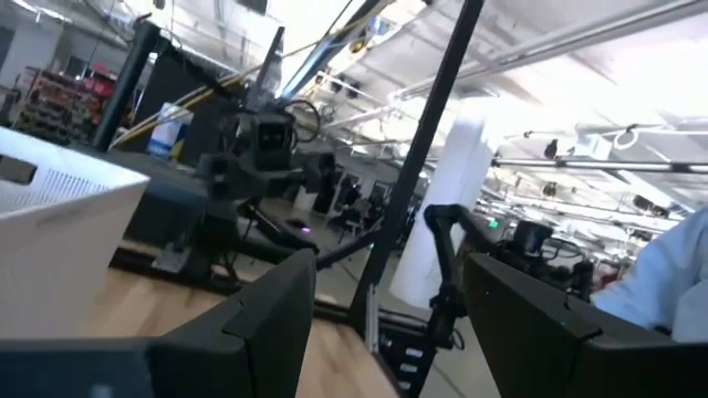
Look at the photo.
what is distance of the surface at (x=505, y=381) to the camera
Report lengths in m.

About 0.08 m

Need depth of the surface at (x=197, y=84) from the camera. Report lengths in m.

About 1.33 m

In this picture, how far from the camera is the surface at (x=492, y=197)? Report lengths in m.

About 5.74 m

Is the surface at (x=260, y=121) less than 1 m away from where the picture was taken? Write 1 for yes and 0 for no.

1

